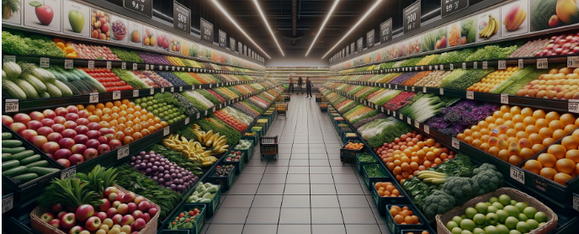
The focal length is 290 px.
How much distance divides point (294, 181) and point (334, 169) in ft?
3.14

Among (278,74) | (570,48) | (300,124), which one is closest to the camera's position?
(570,48)

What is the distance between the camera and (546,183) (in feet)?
6.79

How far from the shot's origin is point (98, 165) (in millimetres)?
2379

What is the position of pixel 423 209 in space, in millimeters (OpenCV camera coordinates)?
(1289, 885, 2775)

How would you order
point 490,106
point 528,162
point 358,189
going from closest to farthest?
point 528,162 < point 490,106 < point 358,189

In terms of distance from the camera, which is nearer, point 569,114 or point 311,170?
point 569,114

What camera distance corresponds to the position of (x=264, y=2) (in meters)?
13.3

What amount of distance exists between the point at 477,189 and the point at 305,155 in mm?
4100

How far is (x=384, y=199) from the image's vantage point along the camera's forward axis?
11.5 ft

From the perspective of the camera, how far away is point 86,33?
13.2 feet

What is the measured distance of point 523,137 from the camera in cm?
261

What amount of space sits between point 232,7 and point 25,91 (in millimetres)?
12643

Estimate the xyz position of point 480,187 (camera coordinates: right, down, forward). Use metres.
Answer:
(1.66, 0.61, 2.51)

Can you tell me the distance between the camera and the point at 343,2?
1315 centimetres

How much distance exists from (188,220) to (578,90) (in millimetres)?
3732

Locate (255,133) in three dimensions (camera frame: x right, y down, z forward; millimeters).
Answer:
(-851, 410, 7215)

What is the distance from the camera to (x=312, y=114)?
519 inches

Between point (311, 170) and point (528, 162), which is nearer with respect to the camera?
point (528, 162)

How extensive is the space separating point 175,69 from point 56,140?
14.4 ft

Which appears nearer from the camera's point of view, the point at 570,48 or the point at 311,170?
the point at 570,48

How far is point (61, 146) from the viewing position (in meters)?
2.49

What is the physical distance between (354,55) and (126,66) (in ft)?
40.1
